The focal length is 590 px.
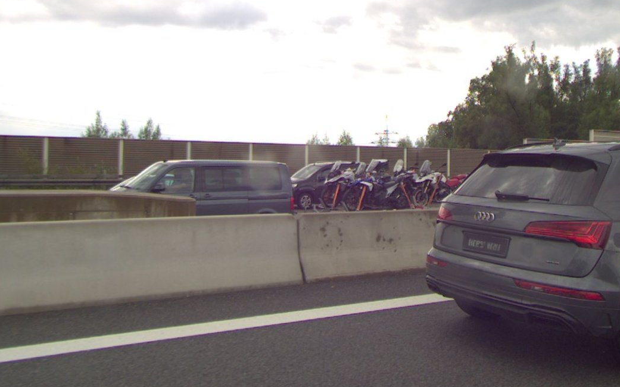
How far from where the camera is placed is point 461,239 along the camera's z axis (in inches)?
129

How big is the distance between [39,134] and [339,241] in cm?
3353

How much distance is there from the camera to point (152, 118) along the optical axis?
52196 mm

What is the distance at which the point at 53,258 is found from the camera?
5.79 metres

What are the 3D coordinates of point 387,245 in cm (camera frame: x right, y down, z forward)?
(40, 26, 304)

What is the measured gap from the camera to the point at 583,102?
254 ft

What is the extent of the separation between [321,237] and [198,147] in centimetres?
3459

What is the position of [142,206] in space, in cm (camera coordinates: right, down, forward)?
(-218, 15, 772)

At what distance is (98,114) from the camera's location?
51.1m

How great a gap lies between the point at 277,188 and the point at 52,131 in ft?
75.5

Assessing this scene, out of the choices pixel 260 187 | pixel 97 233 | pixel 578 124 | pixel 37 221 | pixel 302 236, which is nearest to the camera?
pixel 302 236

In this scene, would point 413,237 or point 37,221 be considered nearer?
point 413,237

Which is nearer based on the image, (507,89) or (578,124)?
(507,89)

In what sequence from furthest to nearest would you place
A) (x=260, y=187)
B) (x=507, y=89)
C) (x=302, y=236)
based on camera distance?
(x=507, y=89), (x=260, y=187), (x=302, y=236)

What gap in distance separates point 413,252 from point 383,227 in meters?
0.22

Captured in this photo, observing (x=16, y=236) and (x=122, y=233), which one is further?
(x=122, y=233)

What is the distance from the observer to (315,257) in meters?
2.94

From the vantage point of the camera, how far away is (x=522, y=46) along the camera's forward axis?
71.5m

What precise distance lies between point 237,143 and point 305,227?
35143 millimetres

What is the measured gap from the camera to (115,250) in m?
6.08

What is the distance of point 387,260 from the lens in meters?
2.94

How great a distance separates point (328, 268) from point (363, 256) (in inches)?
8.8

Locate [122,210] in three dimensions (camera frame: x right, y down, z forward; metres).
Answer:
(-2.38, 0.20, 7.59)
